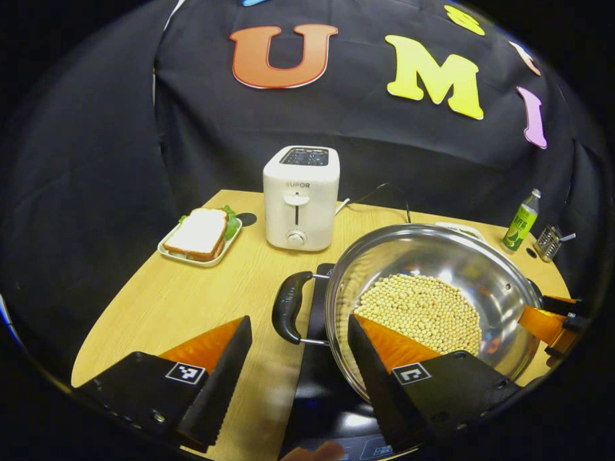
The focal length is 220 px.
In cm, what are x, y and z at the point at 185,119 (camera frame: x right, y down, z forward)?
(-37.9, -39.5, 50.3)

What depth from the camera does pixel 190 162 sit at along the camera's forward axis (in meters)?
0.591

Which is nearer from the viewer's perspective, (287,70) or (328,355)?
(328,355)

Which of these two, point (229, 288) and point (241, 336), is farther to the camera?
point (229, 288)

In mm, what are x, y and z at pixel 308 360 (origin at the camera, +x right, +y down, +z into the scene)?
(1, 156, 186)

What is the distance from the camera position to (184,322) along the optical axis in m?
0.229

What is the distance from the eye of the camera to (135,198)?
0.486 meters

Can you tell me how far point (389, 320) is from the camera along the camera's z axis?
222 mm

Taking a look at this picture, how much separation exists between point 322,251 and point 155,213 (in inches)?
22.07

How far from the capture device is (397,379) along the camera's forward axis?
63mm

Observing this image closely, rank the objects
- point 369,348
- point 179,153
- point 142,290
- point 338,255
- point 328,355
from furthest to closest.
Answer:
1. point 179,153
2. point 338,255
3. point 142,290
4. point 328,355
5. point 369,348

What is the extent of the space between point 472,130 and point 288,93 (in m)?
0.585

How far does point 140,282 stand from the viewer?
0.271 metres

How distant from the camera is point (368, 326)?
0.128m

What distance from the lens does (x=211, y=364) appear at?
79 mm

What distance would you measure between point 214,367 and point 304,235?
0.950 feet

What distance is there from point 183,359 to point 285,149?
1.448 ft

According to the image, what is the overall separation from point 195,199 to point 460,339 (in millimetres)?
811

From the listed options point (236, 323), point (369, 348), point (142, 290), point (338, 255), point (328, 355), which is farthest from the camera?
point (338, 255)

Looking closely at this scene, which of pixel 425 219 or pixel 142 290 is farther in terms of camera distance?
pixel 425 219

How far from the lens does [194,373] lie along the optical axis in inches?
2.47

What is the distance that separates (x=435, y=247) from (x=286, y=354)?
25.4 centimetres

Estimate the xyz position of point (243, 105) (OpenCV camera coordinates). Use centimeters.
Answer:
(-18.2, -40.6, 49.4)
